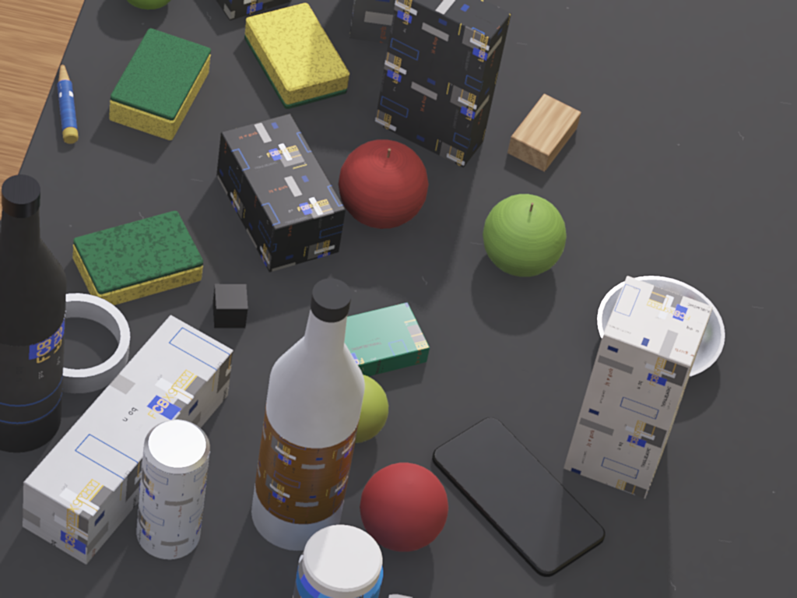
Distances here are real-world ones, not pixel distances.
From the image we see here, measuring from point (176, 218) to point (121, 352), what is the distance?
158mm

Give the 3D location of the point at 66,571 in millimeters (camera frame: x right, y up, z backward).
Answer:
(-274, -225, -2232)

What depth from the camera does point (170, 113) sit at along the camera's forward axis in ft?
8.247

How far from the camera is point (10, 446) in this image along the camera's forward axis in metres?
2.292

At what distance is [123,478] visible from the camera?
221.6 cm

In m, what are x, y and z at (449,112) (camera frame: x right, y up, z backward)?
(0.048, 0.174, -2.518)

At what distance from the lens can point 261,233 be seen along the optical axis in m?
2.442

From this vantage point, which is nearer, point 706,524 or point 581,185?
point 706,524

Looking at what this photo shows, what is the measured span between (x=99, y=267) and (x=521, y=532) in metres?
0.445

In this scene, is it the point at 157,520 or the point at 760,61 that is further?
the point at 760,61

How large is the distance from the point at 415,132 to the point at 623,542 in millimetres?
475

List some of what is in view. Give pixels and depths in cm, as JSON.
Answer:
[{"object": "jar", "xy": [339, 565], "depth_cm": 214.0}]

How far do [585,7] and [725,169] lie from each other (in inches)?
9.42

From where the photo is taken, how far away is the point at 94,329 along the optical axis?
239.0 centimetres

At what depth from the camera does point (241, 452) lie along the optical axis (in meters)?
2.328

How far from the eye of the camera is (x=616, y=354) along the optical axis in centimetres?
222.1

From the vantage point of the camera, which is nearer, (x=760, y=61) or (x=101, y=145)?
(x=101, y=145)

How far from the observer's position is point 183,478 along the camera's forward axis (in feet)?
7.070
